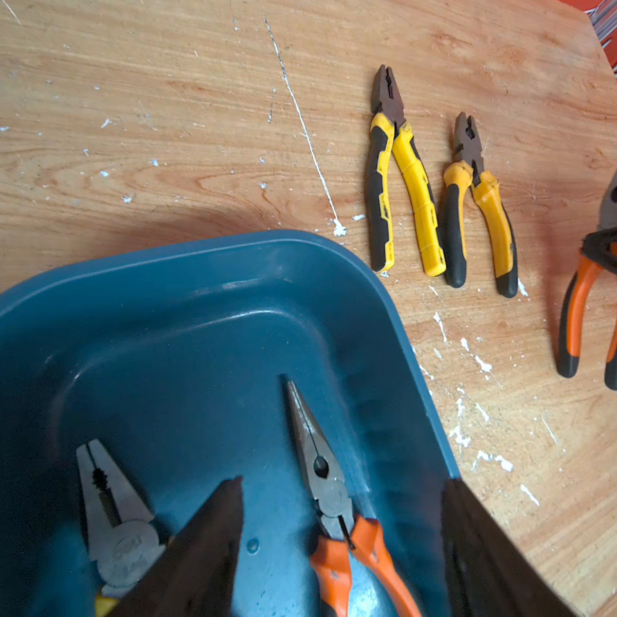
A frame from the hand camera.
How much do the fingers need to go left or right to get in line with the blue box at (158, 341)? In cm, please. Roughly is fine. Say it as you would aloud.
Left by nine centimetres

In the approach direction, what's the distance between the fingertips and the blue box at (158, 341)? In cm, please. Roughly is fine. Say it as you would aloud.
Nine centimetres

